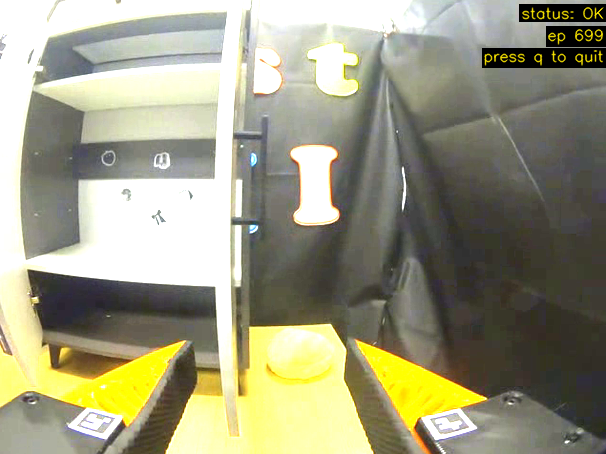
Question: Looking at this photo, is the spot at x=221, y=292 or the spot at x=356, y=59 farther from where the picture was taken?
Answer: The spot at x=356, y=59, it's more distant.

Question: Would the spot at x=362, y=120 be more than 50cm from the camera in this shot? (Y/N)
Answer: Y

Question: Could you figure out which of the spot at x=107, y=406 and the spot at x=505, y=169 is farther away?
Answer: It would be the spot at x=505, y=169.

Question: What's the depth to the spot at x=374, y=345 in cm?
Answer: Somewhere near 116.2cm.

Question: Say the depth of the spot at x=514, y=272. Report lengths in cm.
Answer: The depth is 52.4cm.

